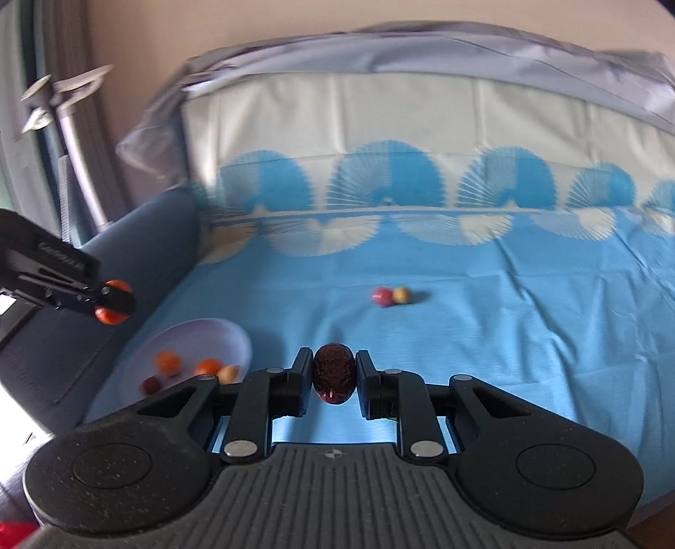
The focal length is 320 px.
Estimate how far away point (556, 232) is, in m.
0.536
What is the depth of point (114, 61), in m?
0.694
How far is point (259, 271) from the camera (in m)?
0.601
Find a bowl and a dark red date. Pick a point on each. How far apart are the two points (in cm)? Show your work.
Bowl: at (198, 334), depth ≈ 44.6 cm
Dark red date: at (333, 374), depth ≈ 12.6 cm
Difference in the image plane ≈ 21.1 cm
Depth difference = 44.6 - 12.6 = 32.0 cm
Distance = √(difference in the image plane² + depth difference²) = √(21.1² + 32.0²) = 38.3 cm
